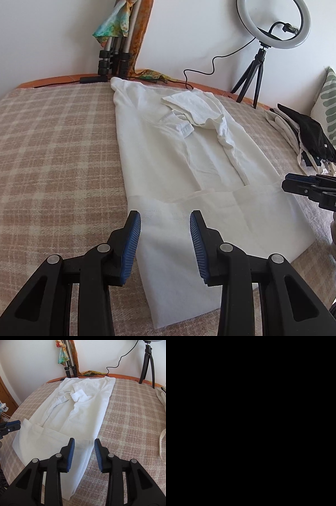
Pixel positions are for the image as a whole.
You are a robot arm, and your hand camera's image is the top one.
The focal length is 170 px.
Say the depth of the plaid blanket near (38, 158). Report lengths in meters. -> 0.169 m, roughly.
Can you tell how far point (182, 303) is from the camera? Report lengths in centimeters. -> Somewhere near 10.6 cm.
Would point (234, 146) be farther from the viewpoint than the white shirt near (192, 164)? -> Yes
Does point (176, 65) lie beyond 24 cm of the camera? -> Yes
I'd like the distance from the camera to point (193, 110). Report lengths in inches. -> That's 12.4 in.
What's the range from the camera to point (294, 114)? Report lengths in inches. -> Depth: 14.9 in.
